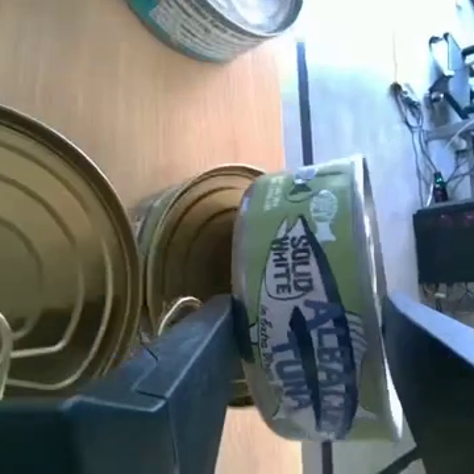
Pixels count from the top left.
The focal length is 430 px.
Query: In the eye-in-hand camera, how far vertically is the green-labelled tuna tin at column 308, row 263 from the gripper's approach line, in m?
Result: 0.016 m up.
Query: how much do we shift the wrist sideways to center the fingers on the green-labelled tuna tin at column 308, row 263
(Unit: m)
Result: 0.003 m left.
